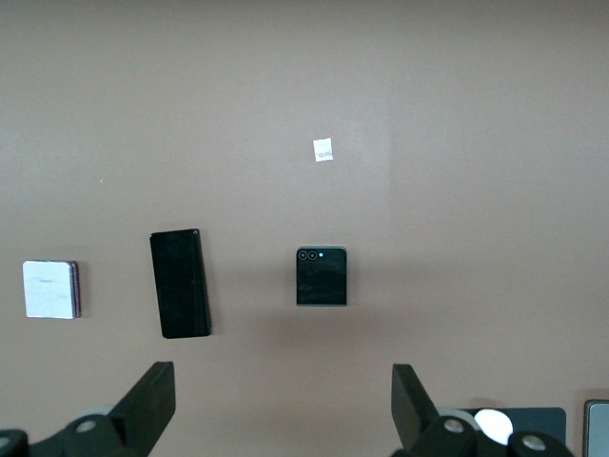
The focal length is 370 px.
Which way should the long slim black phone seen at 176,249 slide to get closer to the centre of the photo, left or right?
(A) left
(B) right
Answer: B
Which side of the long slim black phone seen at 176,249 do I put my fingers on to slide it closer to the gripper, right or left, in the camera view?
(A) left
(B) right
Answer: A
